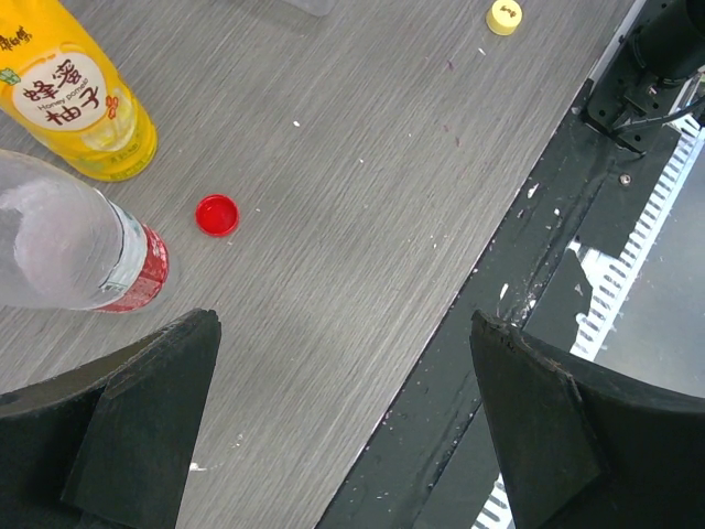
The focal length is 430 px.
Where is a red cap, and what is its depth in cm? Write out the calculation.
Pixel: (217, 215)
Edges: (195, 216), (239, 216)
Apparent span = 239 - 195 = 44 px
Actual span ≈ 3.3 cm
Depth = focal length · actual span / apparent span = 430 · 3.3 / 44 = 32.2 cm
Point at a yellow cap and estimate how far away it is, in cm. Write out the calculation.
Pixel: (506, 17)
Edges: (486, 18), (521, 18)
Apparent span = 521 - 486 = 35 px
Actual span ≈ 3.2 cm
Depth = focal length · actual span / apparent span = 430 · 3.2 / 35 = 39.3 cm
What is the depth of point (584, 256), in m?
0.38
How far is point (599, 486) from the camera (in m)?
0.07
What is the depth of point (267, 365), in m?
0.33
